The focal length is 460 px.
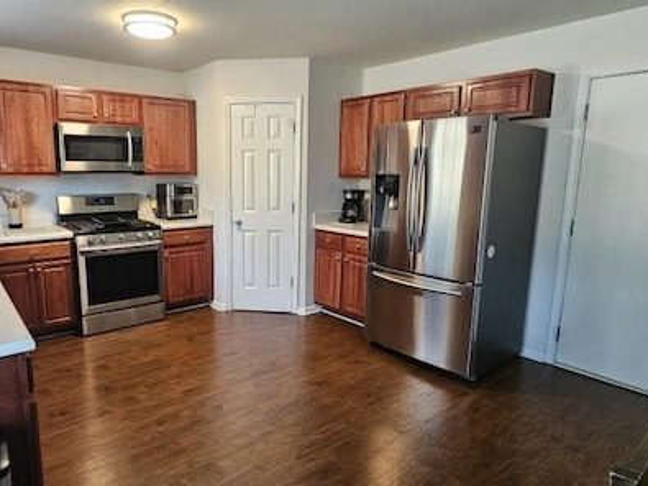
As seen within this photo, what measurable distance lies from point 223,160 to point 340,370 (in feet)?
7.20

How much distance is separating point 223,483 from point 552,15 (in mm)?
3293

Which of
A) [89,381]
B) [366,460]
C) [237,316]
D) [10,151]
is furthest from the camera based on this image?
[237,316]

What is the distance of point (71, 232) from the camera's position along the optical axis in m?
3.47

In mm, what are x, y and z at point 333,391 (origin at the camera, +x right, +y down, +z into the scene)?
(47, 937, 2914)

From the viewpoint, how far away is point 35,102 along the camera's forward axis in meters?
3.38

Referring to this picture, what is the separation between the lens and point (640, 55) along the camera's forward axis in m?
3.01

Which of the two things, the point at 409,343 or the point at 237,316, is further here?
the point at 237,316

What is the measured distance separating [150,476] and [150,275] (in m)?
2.21

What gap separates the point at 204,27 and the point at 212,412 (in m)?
2.51

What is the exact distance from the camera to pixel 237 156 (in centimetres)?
419

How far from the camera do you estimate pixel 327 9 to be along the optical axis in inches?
111

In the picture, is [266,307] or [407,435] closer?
[407,435]

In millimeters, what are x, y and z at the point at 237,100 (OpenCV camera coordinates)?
(-807, -1296, 4091)

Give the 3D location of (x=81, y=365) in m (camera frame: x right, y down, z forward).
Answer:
(-1.72, 0.87, 3.02)

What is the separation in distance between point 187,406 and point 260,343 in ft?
3.43

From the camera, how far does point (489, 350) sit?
10.6ft

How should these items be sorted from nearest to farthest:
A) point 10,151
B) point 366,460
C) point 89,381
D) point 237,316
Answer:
point 366,460, point 89,381, point 10,151, point 237,316

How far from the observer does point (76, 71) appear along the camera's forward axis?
3.81 meters

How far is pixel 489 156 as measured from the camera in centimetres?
291

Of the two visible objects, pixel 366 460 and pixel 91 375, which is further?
pixel 91 375

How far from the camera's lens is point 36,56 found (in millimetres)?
3582

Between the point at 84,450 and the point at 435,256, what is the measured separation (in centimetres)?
238
